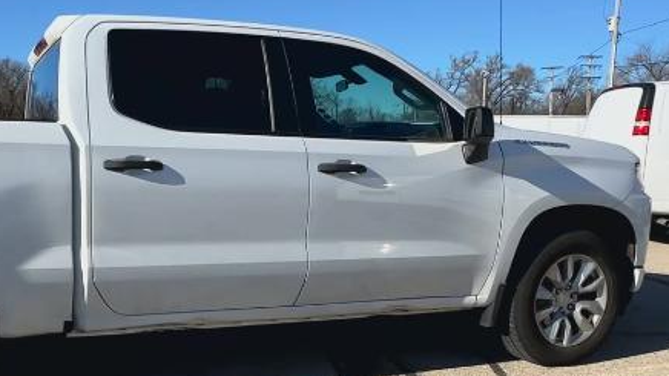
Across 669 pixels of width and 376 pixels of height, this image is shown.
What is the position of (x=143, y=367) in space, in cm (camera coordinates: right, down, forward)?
(-113, 107, 436)

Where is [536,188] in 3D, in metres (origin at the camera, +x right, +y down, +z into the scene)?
(1.12, 0.01, 4.69)

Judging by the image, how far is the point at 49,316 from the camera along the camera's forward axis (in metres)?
3.34

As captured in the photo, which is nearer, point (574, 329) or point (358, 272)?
point (358, 272)

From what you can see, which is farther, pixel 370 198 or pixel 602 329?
pixel 602 329

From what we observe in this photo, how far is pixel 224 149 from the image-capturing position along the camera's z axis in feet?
12.2

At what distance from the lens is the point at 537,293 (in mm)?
4750

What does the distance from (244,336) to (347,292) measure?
134cm

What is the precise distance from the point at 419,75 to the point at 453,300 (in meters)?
1.28

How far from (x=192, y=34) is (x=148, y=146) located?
0.72 m

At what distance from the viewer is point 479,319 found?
4.77 metres

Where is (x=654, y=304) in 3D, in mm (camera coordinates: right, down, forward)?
(2619, 1005, 6982)

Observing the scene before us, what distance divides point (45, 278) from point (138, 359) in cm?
140

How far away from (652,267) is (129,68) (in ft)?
23.9

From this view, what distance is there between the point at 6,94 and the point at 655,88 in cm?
813

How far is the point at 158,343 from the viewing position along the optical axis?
16.1ft

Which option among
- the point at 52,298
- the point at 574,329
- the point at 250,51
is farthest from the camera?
the point at 574,329

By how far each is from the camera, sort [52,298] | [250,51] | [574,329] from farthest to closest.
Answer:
[574,329]
[250,51]
[52,298]

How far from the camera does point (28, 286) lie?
325 cm

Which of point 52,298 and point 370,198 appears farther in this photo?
point 370,198

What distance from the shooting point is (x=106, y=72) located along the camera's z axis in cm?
359

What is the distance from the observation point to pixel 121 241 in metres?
3.45

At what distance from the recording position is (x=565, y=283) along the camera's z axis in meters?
4.87
